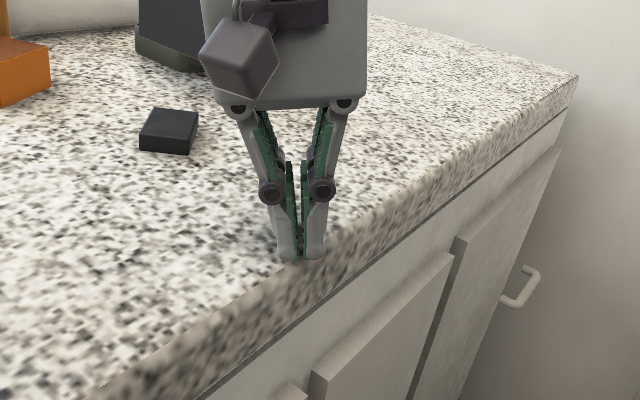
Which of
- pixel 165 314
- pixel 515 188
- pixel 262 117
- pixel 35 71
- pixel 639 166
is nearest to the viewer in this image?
pixel 165 314

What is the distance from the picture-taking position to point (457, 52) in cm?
92.7

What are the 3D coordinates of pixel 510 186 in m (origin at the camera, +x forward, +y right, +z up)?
(0.802, 0.282, 0.020)

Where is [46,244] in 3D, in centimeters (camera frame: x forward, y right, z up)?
(31.9, -16.1, -2.6)

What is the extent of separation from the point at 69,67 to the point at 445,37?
2.268 ft

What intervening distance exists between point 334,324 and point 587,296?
0.89 m

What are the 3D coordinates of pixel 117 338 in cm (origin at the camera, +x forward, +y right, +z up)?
(26.6, -9.9, -6.8)

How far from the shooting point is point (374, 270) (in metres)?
0.47

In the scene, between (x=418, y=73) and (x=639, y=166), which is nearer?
(x=418, y=73)

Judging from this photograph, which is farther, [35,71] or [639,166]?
[639,166]

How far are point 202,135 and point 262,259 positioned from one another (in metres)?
0.18

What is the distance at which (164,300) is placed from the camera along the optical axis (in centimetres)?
29.4

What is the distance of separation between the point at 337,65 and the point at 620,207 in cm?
95.7

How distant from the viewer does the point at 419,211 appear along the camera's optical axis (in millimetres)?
500

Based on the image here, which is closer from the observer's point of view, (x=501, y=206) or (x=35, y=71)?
(x=35, y=71)

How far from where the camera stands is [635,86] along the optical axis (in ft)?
3.16

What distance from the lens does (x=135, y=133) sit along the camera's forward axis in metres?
0.46

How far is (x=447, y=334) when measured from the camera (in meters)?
0.80

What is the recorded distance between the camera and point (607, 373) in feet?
3.82

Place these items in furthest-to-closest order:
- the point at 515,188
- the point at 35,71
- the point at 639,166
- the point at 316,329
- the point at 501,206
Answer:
the point at 639,166 > the point at 515,188 > the point at 501,206 > the point at 35,71 > the point at 316,329

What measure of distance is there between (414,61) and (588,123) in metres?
0.42

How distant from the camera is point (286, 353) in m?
0.38

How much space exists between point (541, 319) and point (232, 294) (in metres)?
1.08
